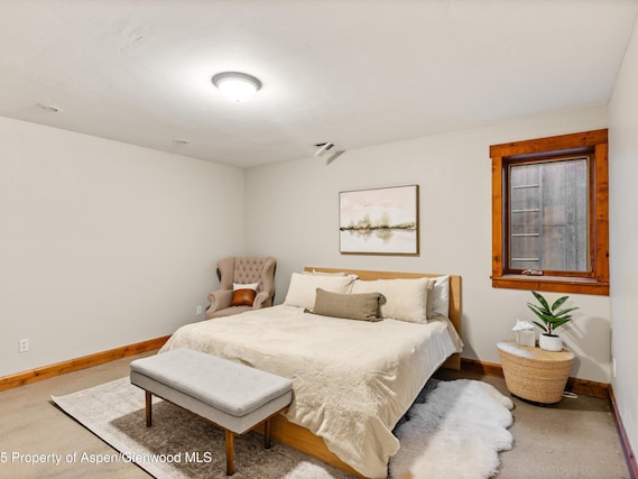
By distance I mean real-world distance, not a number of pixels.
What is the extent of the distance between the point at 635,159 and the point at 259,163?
429 cm

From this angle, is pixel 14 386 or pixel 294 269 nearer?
pixel 14 386

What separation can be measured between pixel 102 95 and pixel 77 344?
8.53ft

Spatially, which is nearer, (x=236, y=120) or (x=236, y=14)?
(x=236, y=14)

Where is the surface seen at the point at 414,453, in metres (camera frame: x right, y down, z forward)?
(0.59, 1.33, 2.15)

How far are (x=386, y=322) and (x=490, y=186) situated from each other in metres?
1.71

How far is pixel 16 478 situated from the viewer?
2.01m

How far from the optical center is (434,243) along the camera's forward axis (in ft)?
12.4

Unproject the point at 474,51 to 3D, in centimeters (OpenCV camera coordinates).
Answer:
(95, -115, 210)

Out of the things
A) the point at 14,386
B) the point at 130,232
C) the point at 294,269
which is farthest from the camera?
the point at 294,269

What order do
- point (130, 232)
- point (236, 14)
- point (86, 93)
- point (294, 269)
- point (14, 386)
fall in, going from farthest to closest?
point (294, 269)
point (130, 232)
point (14, 386)
point (86, 93)
point (236, 14)

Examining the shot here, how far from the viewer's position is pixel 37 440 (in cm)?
238

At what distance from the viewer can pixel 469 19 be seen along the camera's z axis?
1.81 meters

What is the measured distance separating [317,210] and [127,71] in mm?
2771

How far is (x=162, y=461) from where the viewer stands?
6.98 feet

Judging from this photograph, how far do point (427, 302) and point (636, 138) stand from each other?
6.71 feet

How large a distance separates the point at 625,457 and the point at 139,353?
4.57 m

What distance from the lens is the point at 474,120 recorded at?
3.31m

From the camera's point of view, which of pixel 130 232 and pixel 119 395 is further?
pixel 130 232

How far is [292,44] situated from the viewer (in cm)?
204

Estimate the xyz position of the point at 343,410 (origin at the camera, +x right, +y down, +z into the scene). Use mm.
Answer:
(143, 977, 1987)

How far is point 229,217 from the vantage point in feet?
17.5

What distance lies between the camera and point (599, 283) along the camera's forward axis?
2924 millimetres
